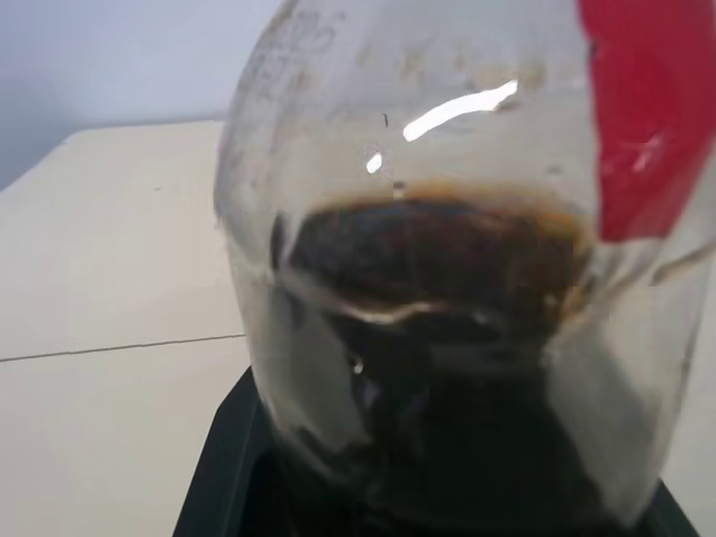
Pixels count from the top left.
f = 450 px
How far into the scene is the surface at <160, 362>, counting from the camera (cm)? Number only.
24.0
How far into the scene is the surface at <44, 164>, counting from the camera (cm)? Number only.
52.1
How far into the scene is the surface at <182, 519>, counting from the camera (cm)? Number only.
5.7
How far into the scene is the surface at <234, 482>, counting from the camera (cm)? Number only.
6.2
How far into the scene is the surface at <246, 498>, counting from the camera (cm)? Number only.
6.0
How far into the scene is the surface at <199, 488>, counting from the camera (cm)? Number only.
6.1
